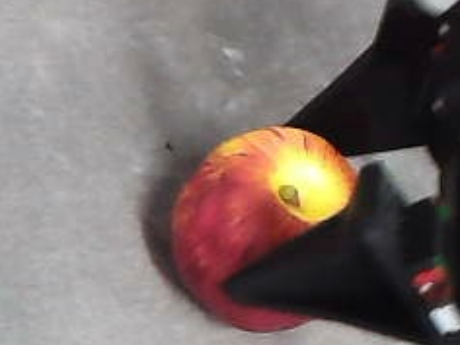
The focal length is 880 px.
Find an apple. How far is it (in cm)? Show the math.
Position in the image: (268, 184)
Opposite edges: (220, 316), (289, 127)
Size in the image = √((289 - 220)² + (316 - 127)²) = 201 px
Actual size ≈ 7.5 cm
Depth = focal length × actual size / size in the image = 880 × 7.5 / 201 = 32.8 cm
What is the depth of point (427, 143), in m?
0.327
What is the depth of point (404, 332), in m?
0.291
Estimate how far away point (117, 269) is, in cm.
34.3
